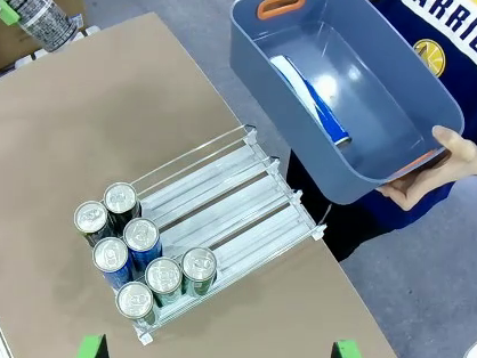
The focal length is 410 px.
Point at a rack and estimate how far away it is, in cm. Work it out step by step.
Position in the image: (221, 197)
Endpoints: (160, 166), (232, 283)
Span in the image = √((232 − 160)² + (283 − 166)²) = 137 px
Actual span ≈ 26.1 cm
Depth = focal length × actual span ÷ span in the image = 410 × 26.1 ÷ 137 = 78.1 cm
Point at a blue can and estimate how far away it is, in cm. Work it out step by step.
Position in the image: (111, 254)
Endpoints: (100, 270), (128, 252)
Span in the image = √((128 − 100)² + (270 − 252)²) = 33 px
Actual span ≈ 4.7 cm
Depth = focal length × actual span ÷ span in the image = 410 × 4.7 ÷ 33 = 58.4 cm
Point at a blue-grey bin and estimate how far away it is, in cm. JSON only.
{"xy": [379, 89], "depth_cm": 54.9}
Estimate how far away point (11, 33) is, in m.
1.691
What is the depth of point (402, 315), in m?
1.637
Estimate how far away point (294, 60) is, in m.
0.563
